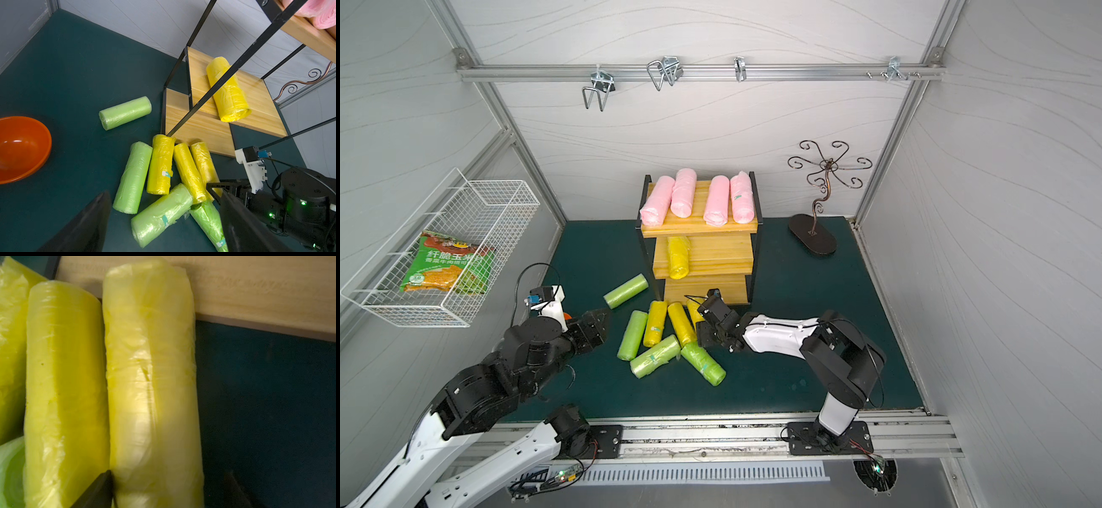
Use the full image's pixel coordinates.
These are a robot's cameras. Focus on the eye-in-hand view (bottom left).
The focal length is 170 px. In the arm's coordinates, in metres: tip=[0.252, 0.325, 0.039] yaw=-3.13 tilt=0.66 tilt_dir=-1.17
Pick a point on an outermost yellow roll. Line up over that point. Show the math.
Outermost yellow roll: pixel (150, 369)
Where the gripper would land: (171, 485)
Error right in the picture ≈ -0.005 m
Error up in the picture ≈ 0.058 m
Picture right, in the arm's axes = (cos(yaw), sin(yaw)) = (cos(-3.13), sin(-3.13)) = (-1.000, -0.012)
Picture up, in the arm's axes = (-sin(yaw), cos(yaw)) = (0.012, -1.000)
Move = error right · picture right + error up · picture up = -0.005 · (-1.000, -0.012) + 0.058 · (0.012, -1.000) = (0.006, -0.058) m
Target = tip + move = (0.252, 0.325) + (0.006, -0.058) = (0.258, 0.267) m
Distance to move = √(0.006² + (-0.058)²) = 0.058 m
Lined up before moving (within 0.02 m)? 0.058 ≥ 0.02, so no
